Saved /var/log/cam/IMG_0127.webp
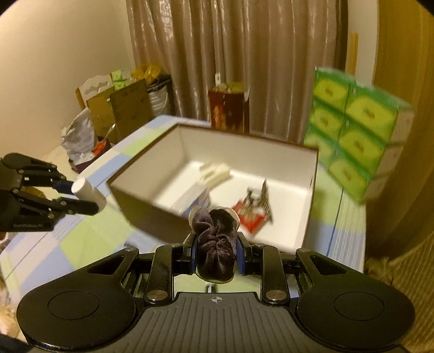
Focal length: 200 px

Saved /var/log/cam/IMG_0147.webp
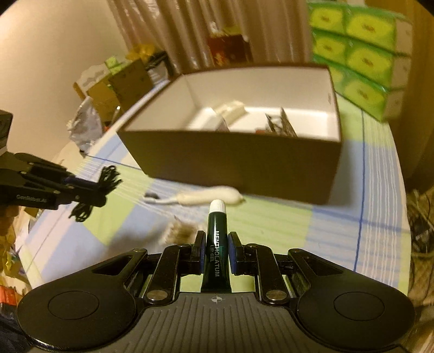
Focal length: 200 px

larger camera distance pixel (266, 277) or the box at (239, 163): the box at (239, 163)
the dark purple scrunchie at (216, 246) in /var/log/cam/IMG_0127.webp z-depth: 116 millimetres
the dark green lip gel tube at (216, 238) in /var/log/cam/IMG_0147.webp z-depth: 122 millimetres
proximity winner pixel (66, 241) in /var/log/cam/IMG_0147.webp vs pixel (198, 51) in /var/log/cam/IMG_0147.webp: pixel (66, 241) in /var/log/cam/IMG_0147.webp
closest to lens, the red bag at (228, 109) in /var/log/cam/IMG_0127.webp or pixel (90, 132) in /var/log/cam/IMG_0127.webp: the red bag at (228, 109) in /var/log/cam/IMG_0127.webp
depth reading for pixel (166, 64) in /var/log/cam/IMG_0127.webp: 1243 millimetres
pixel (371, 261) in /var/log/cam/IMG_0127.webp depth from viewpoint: 546 millimetres
